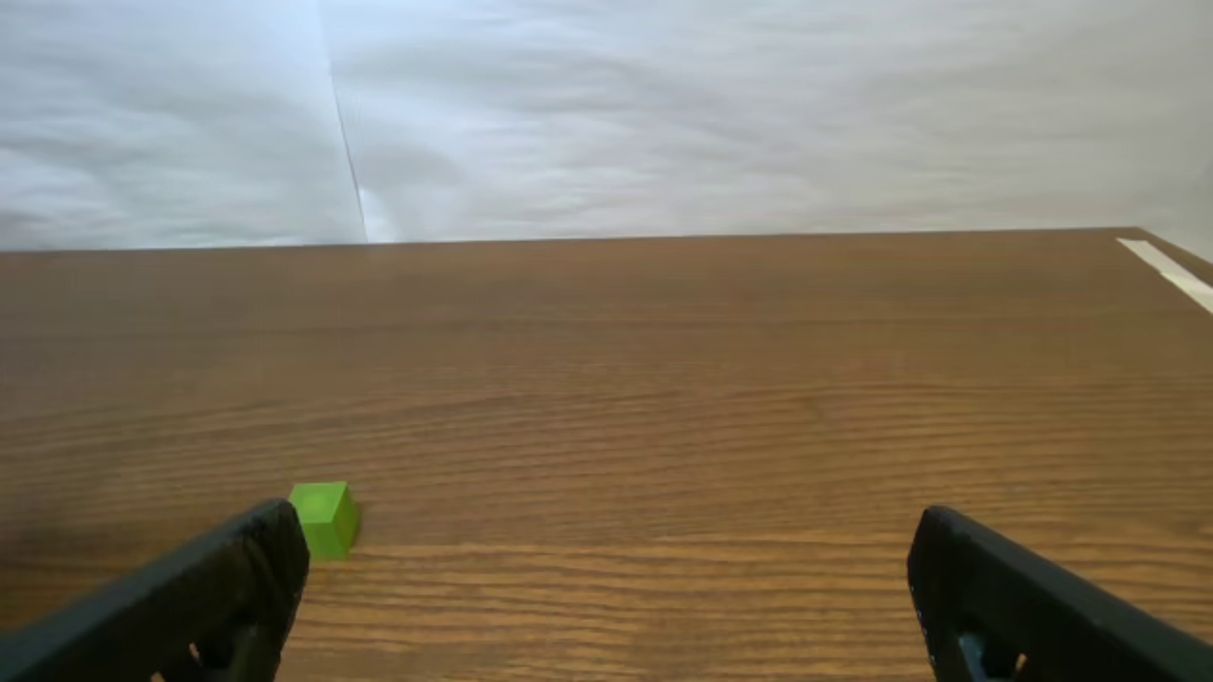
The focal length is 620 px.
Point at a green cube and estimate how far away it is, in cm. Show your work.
Position in the image: (323, 501)
Edges: (316, 484), (344, 558)
Span in pixels = sqrt((344 - 316)**2 + (558 - 484)**2) = 79 px
True span ~ 3.9 cm
Depth = focal length * true span / span in pixels = 620 * 3.9 / 79 = 30.6 cm
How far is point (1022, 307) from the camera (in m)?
0.506
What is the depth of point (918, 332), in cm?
47.4
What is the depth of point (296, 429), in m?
0.391
